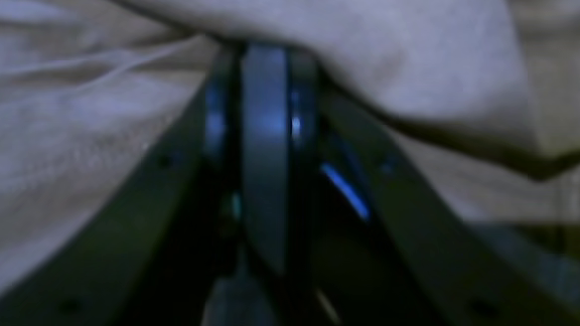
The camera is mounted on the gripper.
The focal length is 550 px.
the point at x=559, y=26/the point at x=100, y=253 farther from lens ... The point at x=559, y=26.
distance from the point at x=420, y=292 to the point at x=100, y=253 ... 0.037 m.
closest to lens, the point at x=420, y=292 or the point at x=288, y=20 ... The point at x=420, y=292.
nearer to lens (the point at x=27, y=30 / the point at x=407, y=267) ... The point at x=407, y=267.
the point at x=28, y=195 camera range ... 0.117 m.
